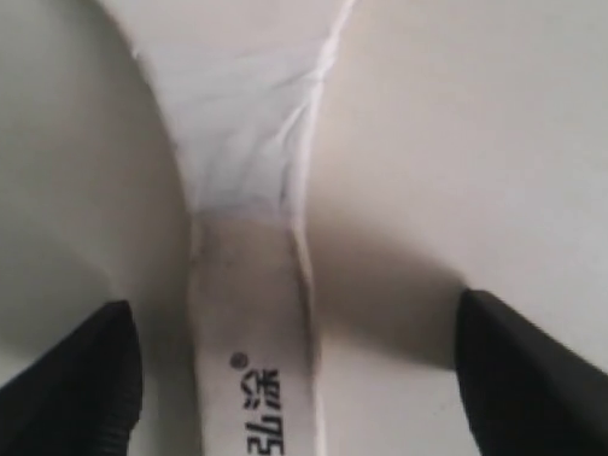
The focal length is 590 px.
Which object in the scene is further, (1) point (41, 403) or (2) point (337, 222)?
(2) point (337, 222)

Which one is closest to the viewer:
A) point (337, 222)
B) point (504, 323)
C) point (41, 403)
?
point (41, 403)

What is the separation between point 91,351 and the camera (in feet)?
0.315

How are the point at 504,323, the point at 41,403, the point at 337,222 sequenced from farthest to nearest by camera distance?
the point at 337,222 > the point at 504,323 > the point at 41,403

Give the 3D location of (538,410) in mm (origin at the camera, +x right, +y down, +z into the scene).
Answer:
(33, 26, 88)

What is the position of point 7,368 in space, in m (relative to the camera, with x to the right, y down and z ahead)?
(-0.064, 0.030, 0.130)

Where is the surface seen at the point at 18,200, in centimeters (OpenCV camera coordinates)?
(-5.8, -0.6, 12.0)

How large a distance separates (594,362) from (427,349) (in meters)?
0.036

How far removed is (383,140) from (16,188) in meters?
0.075

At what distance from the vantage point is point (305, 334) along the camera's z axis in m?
0.117

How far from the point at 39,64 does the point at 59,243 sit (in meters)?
0.036

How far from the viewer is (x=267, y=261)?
113 millimetres

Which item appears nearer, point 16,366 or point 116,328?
point 116,328

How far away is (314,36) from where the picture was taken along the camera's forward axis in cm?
10.2

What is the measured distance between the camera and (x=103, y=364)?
0.324ft

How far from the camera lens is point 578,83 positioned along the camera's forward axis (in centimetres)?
11.6

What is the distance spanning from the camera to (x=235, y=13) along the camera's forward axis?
0.333 feet

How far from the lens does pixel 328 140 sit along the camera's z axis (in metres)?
0.118

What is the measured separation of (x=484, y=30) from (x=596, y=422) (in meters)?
0.072

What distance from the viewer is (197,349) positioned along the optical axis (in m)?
0.118

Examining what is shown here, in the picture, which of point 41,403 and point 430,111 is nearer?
point 41,403

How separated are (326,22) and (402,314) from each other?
6.3cm
